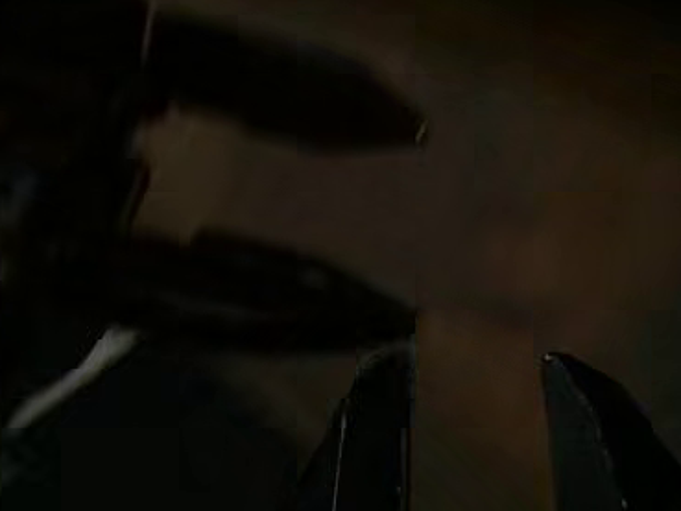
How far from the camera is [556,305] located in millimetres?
400

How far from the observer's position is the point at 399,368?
102mm

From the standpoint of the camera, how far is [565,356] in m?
0.11

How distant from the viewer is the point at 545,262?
391 mm

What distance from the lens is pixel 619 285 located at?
14.25 inches

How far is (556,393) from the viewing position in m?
0.11

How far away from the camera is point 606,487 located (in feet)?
0.26

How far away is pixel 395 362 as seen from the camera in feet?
0.34

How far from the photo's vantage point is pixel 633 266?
13.75 inches
